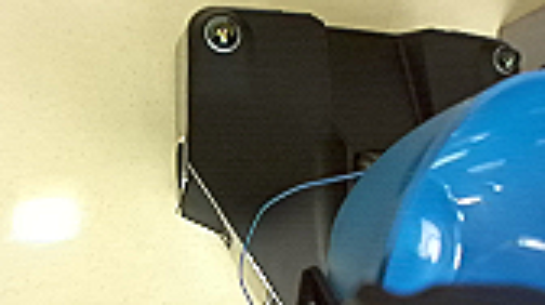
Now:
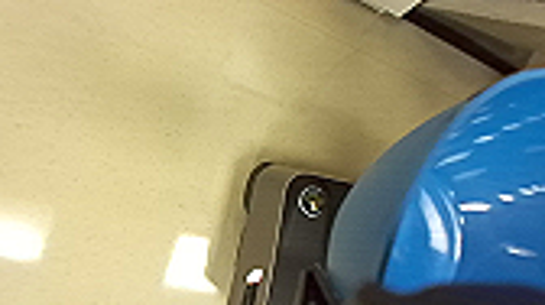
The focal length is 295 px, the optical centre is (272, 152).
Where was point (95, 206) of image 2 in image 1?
[28, 133]
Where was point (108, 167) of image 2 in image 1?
[27, 89]
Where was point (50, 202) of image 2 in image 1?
out of view
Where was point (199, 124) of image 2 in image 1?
[116, 22]
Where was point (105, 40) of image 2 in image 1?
out of view
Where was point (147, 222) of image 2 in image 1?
[90, 139]
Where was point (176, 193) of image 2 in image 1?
[113, 102]
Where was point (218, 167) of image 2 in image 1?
[152, 65]
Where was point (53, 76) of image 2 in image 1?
out of view
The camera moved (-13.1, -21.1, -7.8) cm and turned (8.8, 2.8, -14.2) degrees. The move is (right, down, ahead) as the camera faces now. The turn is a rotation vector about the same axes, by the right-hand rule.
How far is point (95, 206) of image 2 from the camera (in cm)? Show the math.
In image 1: (28, 133)
Lens distortion: small
Without the rotation = (28, 133) rotated by (-8.8, -2.8, 14.2) degrees = (14, 115)
Shift in y = 115 - 206 = -91 px
Pixels from centre = 115 - 152 = -37 px
Depth = (focal length * move down - pixels from centre * move ahead) / shift = (295 * (-21.1) - (-37) * (-7.8)) / (-91) = (-6224.5 - 288.6) / (-91) = -6513.1 / (-91) = 71.6 cm
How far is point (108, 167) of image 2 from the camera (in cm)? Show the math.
In image 1: (27, 89)
Lens distortion: small
Without the rotation = (27, 89) rotated by (-8.8, -2.8, 14.2) degrees = (29, 74)
Shift in y = 74 - 167 = -93 px
Pixels from centre = 74 - 152 = -78 px
Depth = (focal length * move down - pixels from centre * move ahead) / shift = (295 * (-21.1) - (-78) * (-7.8)) / (-93) = (-6224.5 - 608.4) / (-93) = -6832.9 / (-93) = 73.5 cm
